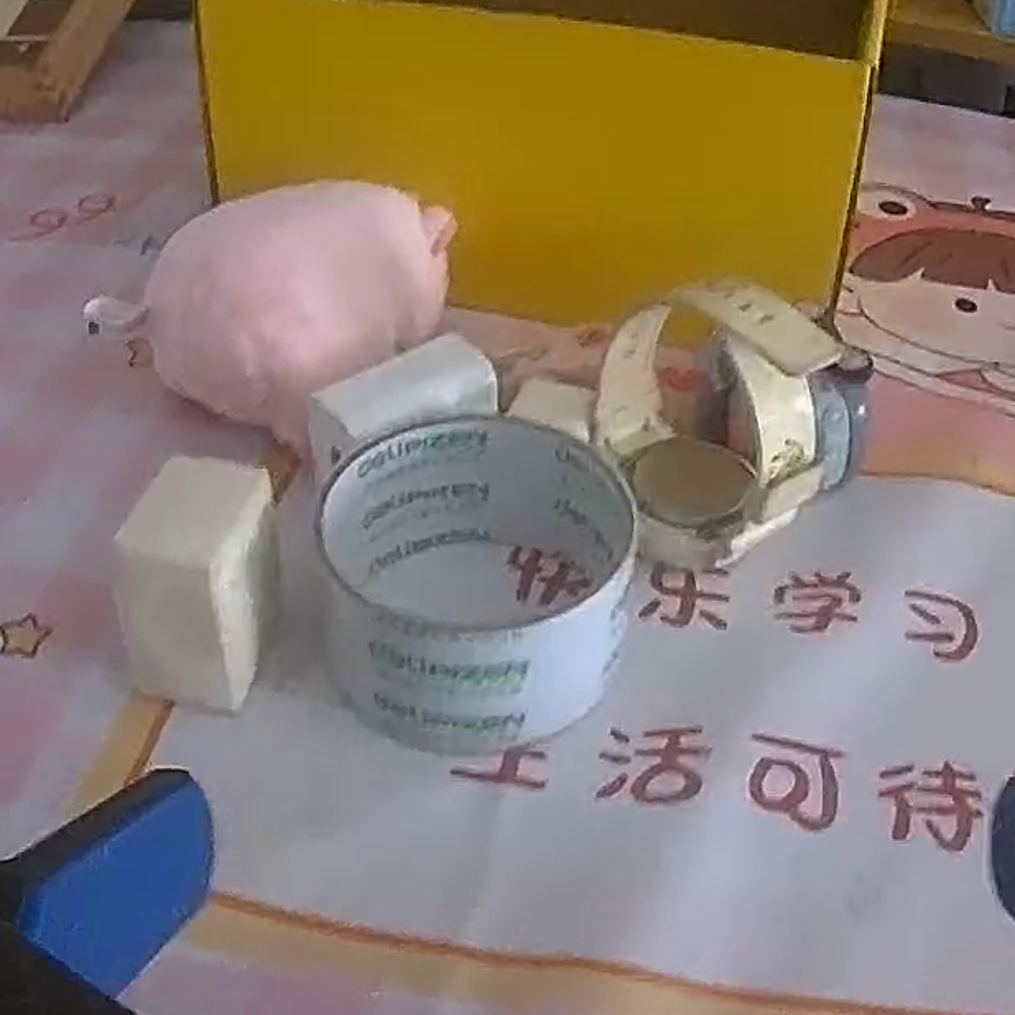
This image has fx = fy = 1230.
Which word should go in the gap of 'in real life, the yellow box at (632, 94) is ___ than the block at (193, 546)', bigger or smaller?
Bigger.
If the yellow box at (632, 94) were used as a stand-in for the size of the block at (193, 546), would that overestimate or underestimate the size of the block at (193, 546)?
Overestimate.
